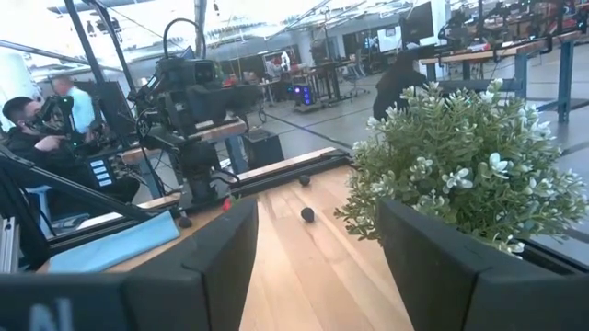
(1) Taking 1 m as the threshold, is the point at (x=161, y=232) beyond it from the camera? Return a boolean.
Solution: false
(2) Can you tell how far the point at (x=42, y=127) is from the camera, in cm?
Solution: 184.0 cm
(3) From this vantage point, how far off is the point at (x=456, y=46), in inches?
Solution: 140.1 in
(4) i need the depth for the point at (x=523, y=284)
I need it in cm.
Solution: 5.0 cm
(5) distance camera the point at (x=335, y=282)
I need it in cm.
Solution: 38.2 cm
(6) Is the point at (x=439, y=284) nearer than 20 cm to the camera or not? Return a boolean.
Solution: true
